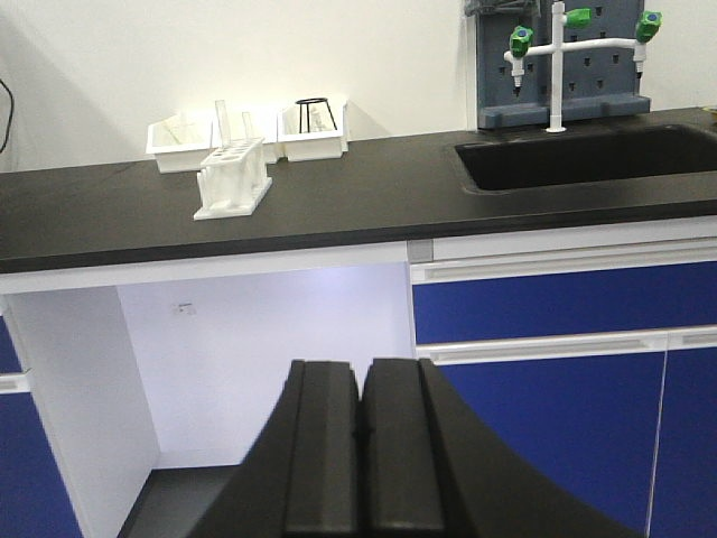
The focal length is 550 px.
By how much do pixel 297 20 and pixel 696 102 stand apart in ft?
3.500

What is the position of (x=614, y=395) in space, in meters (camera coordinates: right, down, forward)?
(0.419, 0.237, 0.921)

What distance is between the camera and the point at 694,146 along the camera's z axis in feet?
3.906

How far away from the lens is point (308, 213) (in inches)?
36.51

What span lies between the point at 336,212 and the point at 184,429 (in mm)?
848

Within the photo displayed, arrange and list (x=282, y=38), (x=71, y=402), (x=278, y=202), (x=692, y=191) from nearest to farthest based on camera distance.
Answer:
(x=692, y=191), (x=278, y=202), (x=71, y=402), (x=282, y=38)

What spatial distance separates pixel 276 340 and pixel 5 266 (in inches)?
24.20

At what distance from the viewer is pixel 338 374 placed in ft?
0.356

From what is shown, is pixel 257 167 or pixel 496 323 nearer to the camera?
pixel 496 323

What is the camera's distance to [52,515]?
1090mm

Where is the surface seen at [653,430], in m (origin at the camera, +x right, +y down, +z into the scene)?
(0.494, 0.302, 0.941)

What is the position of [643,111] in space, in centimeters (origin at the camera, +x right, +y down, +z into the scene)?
(69.6, -34.3, 137.3)

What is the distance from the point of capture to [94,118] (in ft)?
5.080

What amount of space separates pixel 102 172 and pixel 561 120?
118.1 cm

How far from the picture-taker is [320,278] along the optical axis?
128.3 cm

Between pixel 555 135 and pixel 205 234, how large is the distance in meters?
0.864

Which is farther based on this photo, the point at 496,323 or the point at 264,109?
the point at 264,109

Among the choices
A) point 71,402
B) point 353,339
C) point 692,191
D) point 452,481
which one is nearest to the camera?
point 452,481

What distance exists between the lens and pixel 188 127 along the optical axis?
1530 millimetres

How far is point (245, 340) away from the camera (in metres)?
1.337

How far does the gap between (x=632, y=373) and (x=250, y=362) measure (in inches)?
33.20

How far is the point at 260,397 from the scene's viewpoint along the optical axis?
1394mm

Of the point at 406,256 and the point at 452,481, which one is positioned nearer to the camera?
the point at 452,481
